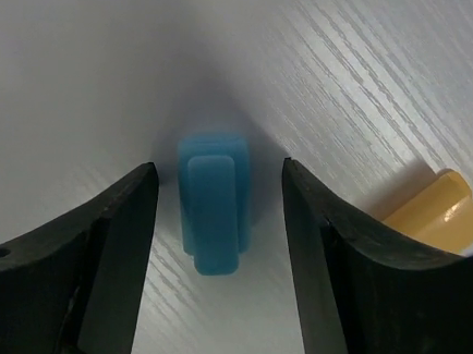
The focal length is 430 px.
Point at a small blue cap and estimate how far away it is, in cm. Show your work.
Pixel: (214, 161)
Opposite edges: (214, 135), (214, 275)
Size in the image = 275 - 135 = 140 px
Physical size ≈ 4.5 cm
Depth = focal length × physical size / size in the image = 430 × 4.5 / 140 = 13.8 cm
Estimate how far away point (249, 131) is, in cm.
14.5
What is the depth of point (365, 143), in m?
0.14
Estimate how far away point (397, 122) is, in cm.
14.4
